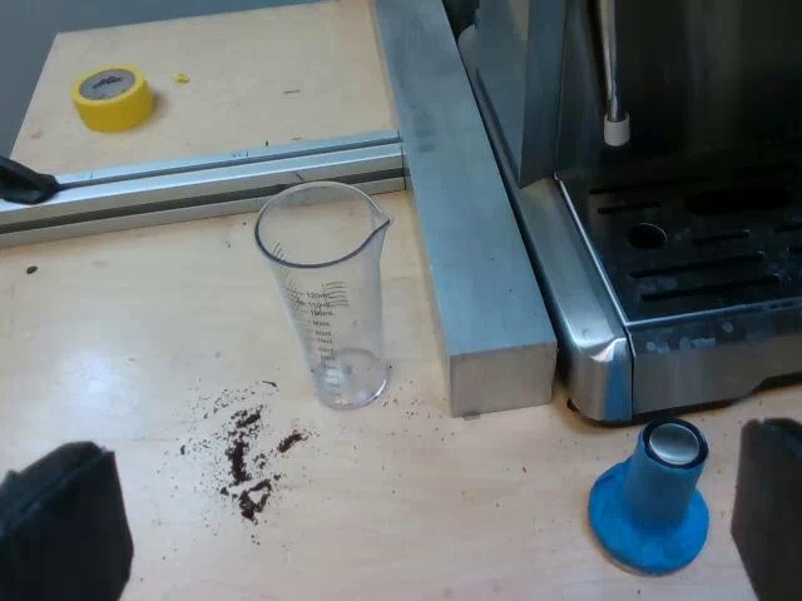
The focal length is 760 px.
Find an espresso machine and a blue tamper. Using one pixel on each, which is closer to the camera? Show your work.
Espresso machine: pixel (644, 119), depth ≈ 40.0 cm
Blue tamper: pixel (647, 510), depth ≈ 30.9 cm
Comparison: 30.9 < 40.0
Closer: blue tamper
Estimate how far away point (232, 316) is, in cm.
44.0
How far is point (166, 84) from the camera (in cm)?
60.5
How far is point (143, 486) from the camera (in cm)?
37.0
